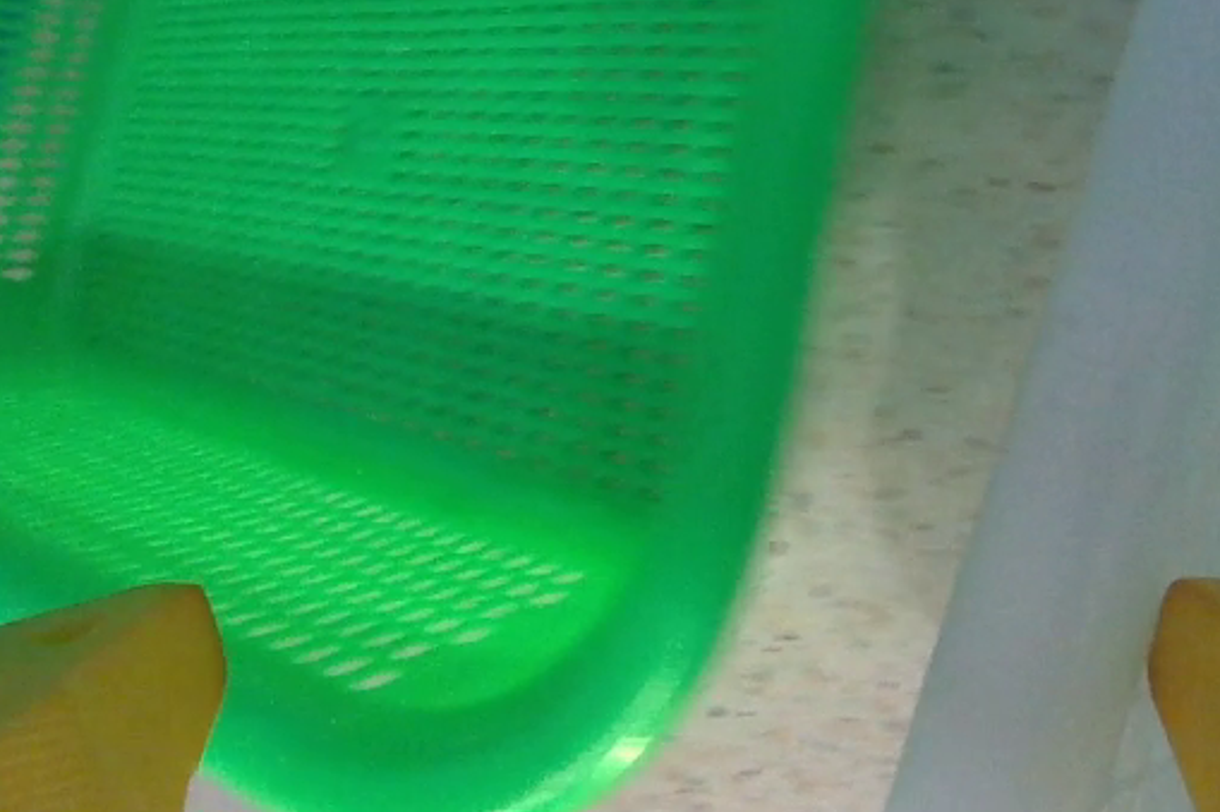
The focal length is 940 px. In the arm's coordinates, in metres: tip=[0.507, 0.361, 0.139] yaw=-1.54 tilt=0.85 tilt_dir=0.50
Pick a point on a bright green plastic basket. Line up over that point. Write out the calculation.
Bright green plastic basket: pixel (379, 58)
Going straight down, the gripper lands at: (944, 584)
Gap right in the image: about -0.162 m
Gap up in the image: about 0.160 m
Image right, in the arm's axes = (cos(yaw), sin(yaw)) = (cos(-1.54), sin(-1.54)) = (0.031, -1.000)
Image up, in the arm's axes = (-sin(yaw), cos(yaw)) = (1.000, 0.031)
Move = gap right * image right + gap up * image up = -0.162 * (0.031, -1.000) + 0.160 * (1.000, 0.031) = (0.155, 0.167) m
Goal = tip + move = (0.507, 0.361) + (0.155, 0.167) = (0.662, 0.528) m
Distance to move = sqrt(0.155^2 + 0.167^2) = 0.228 m
Lined up already (within 0.02 m)? 0.228 >= 0.02, so no
